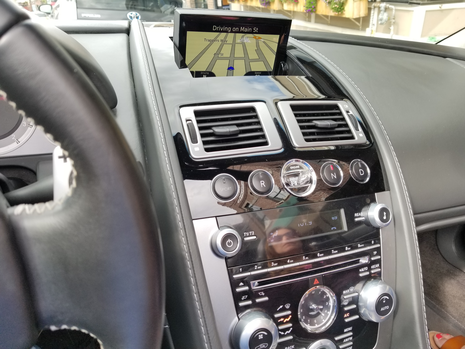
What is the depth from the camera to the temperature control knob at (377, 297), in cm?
37.6
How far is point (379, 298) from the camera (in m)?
0.37
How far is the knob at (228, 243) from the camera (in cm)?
33.0
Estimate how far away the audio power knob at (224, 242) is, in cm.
33.0
